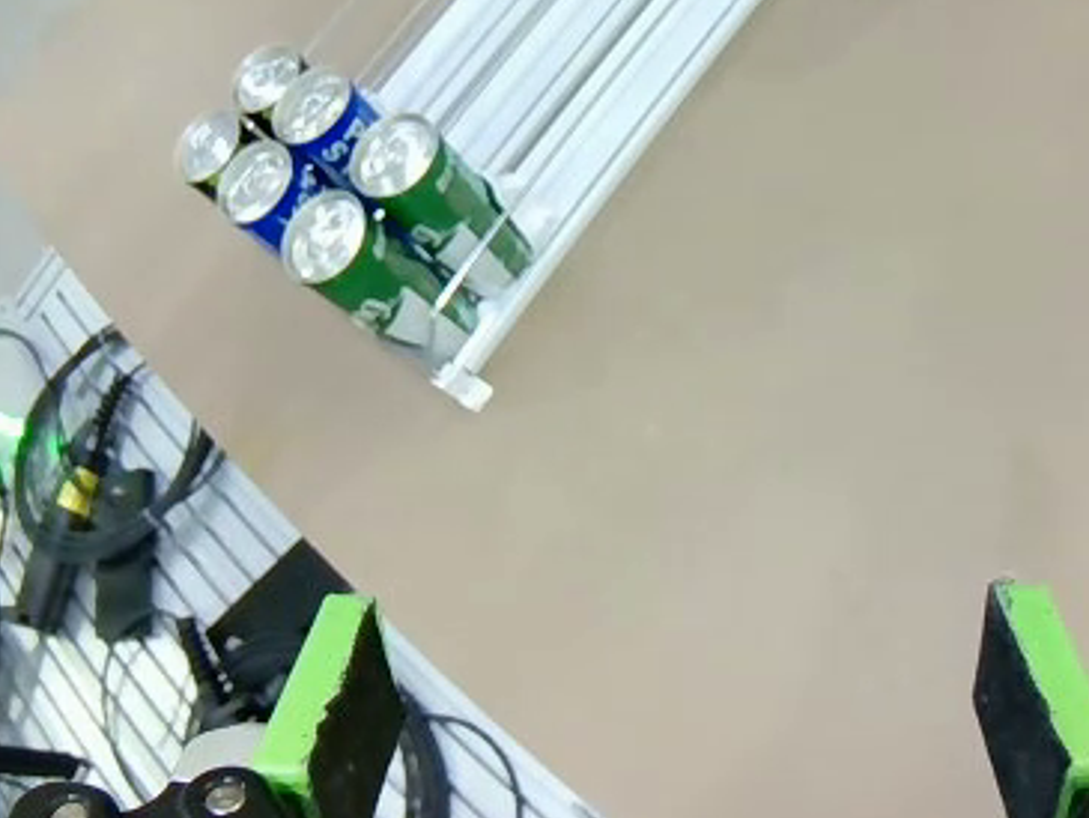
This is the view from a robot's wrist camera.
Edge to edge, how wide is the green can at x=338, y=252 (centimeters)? Roughly 4.8 cm
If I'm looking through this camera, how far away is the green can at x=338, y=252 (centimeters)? Roughly 53.4 cm
